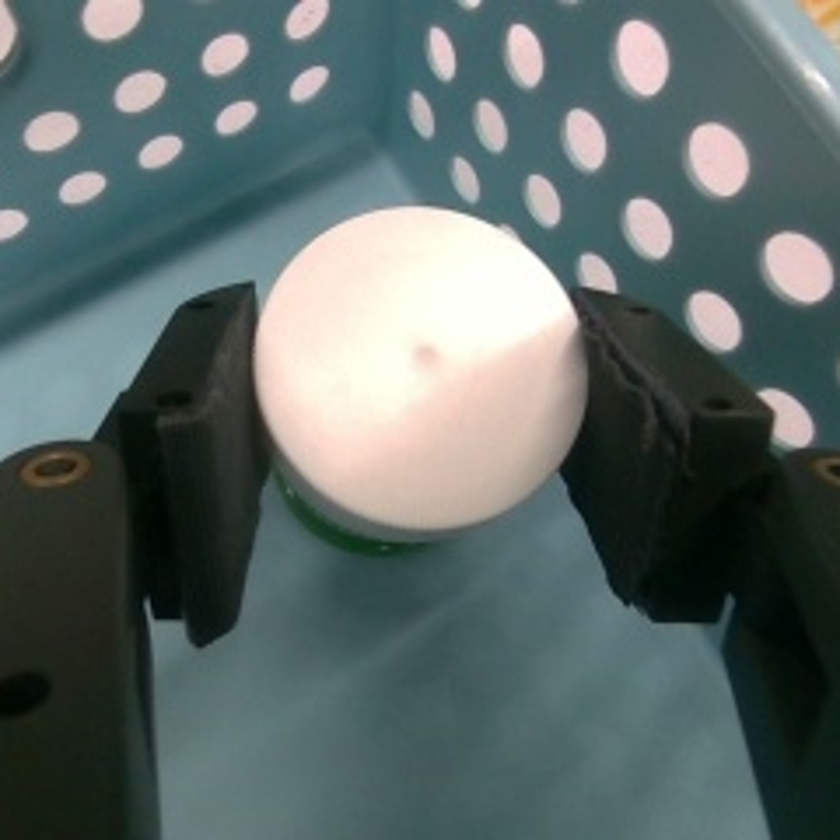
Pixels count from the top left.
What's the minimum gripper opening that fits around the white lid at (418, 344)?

Around 3.7 cm.

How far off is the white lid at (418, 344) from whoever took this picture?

Around 8.4 cm.

